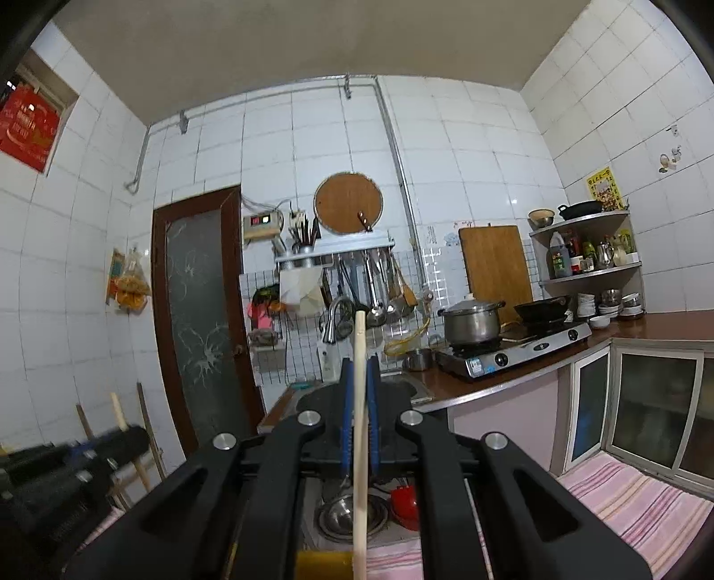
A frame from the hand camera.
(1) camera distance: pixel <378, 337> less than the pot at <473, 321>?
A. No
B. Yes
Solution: A.
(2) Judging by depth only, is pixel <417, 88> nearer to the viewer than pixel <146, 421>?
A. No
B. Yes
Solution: A.
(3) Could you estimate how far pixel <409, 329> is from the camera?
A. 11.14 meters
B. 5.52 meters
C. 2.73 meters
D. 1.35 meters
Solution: D.
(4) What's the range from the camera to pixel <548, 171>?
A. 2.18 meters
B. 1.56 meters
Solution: B.
